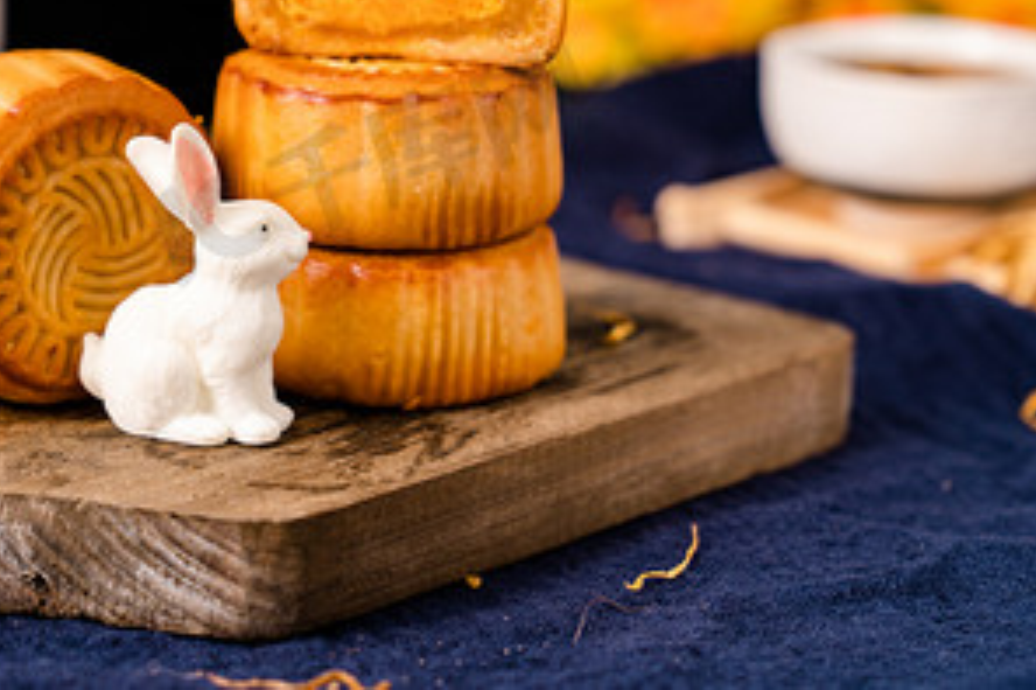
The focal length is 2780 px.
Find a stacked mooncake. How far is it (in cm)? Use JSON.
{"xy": [404, 127], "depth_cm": 42.0}
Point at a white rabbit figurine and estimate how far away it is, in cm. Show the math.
Pixel: (201, 313)
Edges: (187, 443), (194, 127)
Apparent size = sqrt((194 - 187)^2 + (443 - 127)^2) = 316 px
True size ≈ 4.7 cm
Depth = focal length * true size / apparent size = 2780 * 4.7 / 316 = 41.3 cm
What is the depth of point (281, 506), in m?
0.391
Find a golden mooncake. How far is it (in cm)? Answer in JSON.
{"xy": [12, 218], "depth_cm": 41.7}
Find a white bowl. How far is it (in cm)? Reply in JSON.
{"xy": [932, 113], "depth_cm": 56.3}
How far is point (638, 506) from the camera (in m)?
0.437
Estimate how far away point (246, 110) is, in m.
0.431
